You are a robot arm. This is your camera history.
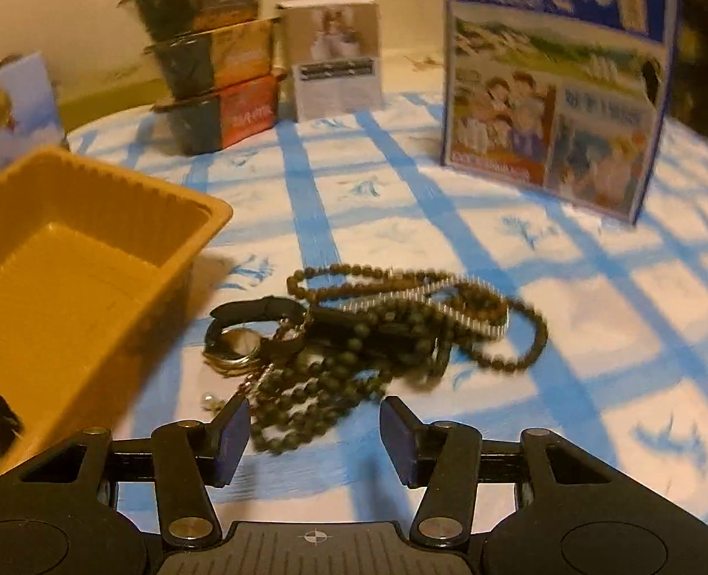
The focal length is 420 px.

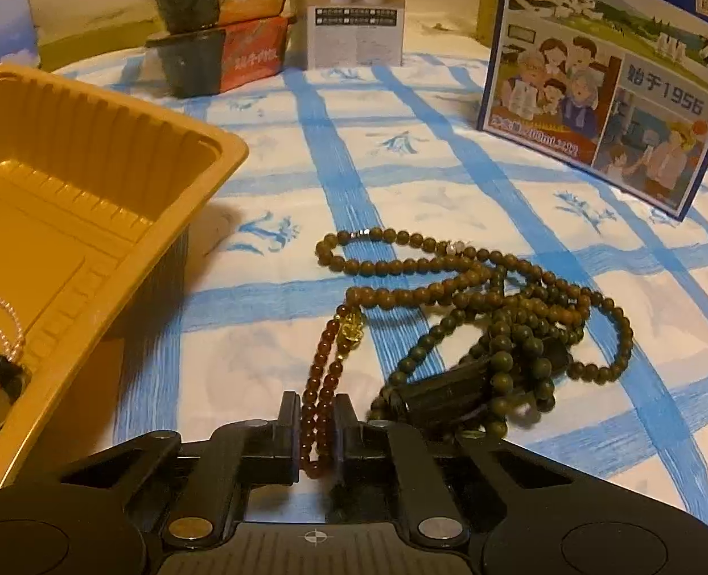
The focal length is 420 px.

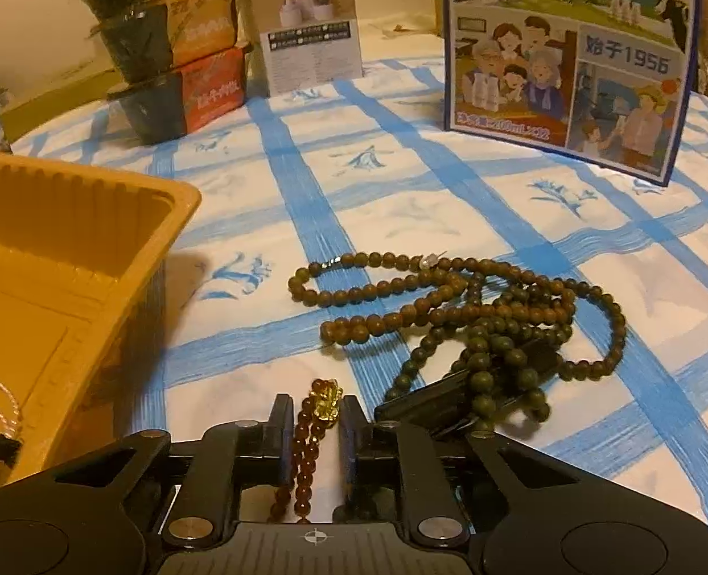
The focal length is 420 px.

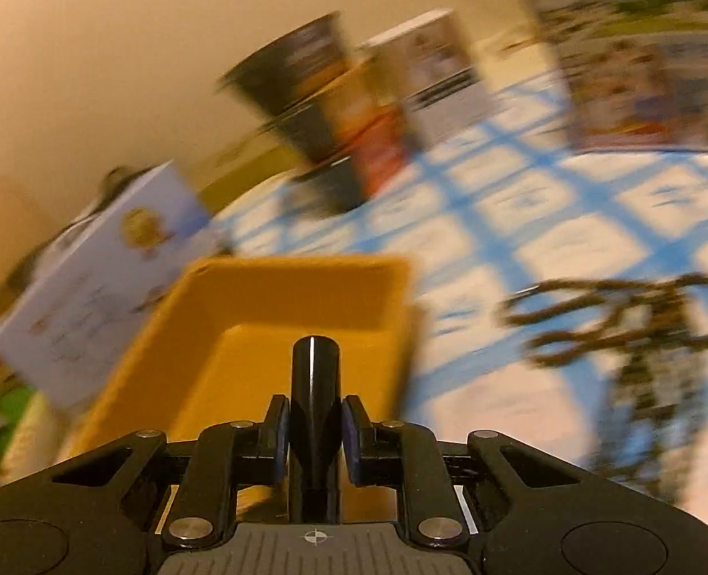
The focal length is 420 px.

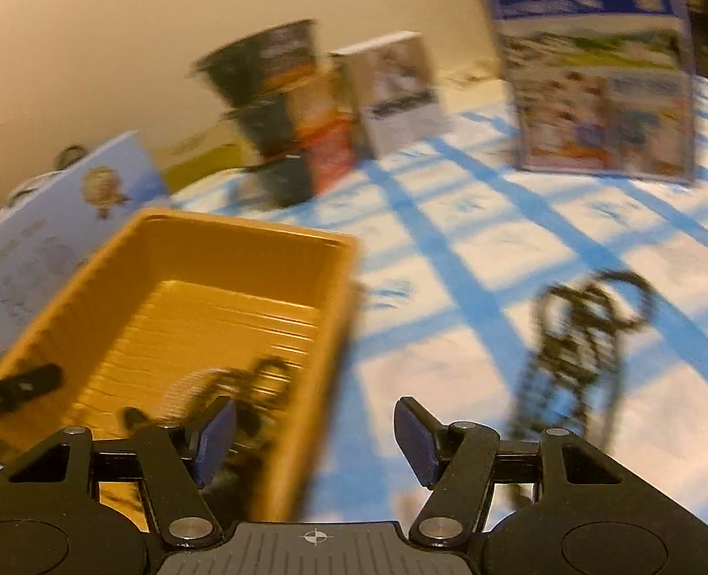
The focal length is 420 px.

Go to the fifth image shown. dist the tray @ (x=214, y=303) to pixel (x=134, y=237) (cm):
9.6
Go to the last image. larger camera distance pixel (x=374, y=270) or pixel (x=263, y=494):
pixel (x=374, y=270)
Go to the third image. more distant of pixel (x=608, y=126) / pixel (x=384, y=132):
pixel (x=384, y=132)
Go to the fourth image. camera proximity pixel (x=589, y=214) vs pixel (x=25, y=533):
pixel (x=25, y=533)
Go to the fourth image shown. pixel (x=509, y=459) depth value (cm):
7.9
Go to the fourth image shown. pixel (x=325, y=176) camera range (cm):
55.7
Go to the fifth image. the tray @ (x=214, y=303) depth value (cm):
36.9
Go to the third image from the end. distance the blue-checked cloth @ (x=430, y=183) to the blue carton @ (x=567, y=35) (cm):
18.1
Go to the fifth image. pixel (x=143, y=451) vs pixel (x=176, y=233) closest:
pixel (x=143, y=451)
